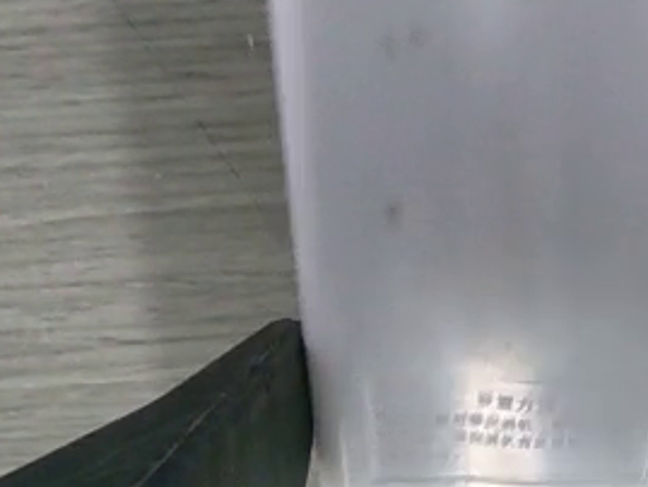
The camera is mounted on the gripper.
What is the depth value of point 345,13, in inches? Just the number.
4.6
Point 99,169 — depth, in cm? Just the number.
16.1
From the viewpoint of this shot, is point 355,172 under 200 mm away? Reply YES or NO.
YES
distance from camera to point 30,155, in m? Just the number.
0.162
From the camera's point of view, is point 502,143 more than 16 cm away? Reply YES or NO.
NO
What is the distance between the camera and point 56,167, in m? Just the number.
0.162
